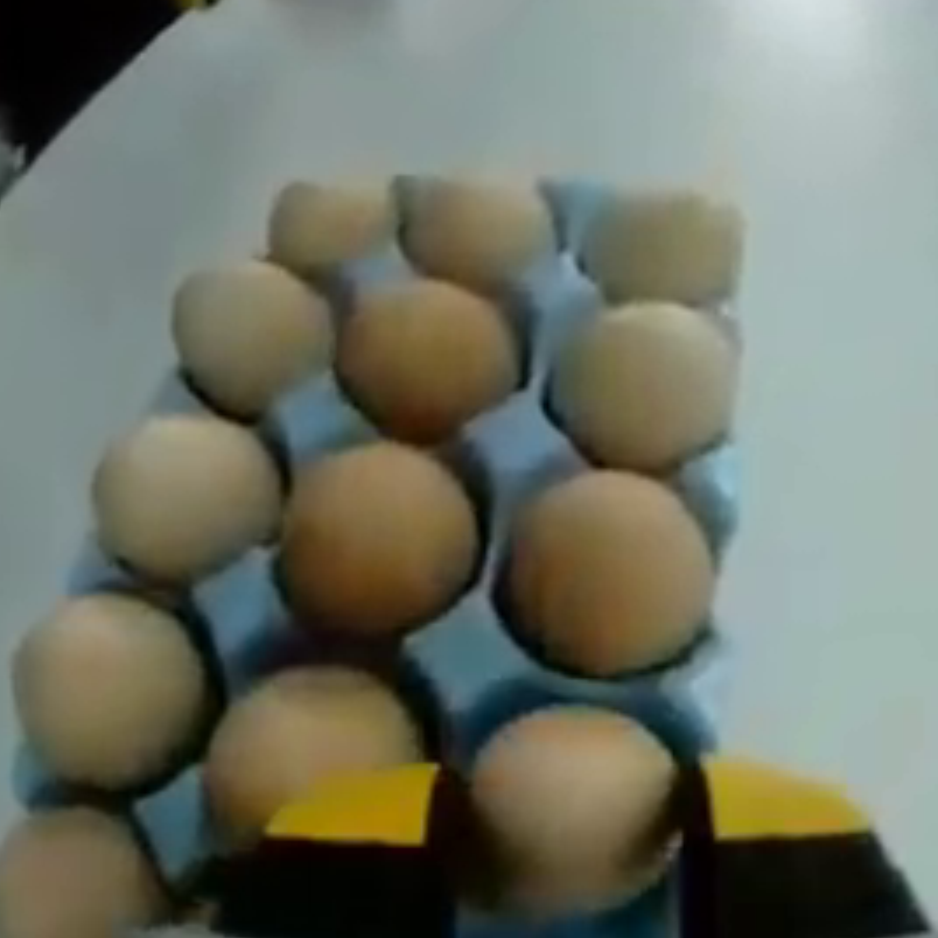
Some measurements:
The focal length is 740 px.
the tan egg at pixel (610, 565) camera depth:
13 cm
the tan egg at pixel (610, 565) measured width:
4 cm
